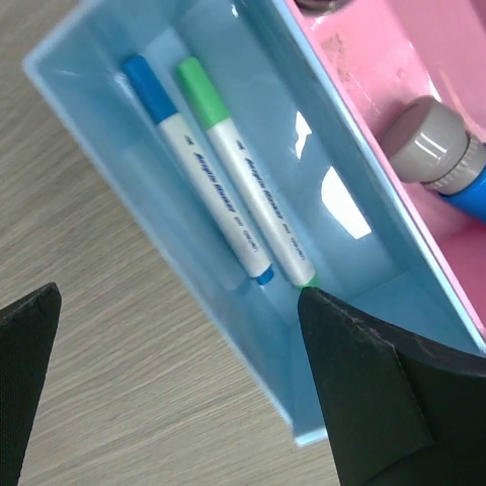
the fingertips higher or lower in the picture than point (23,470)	higher
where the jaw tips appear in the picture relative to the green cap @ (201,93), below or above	below
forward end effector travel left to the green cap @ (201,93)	8.1 cm
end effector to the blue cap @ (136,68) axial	9.1 cm
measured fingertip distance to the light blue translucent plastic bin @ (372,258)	10.6 cm
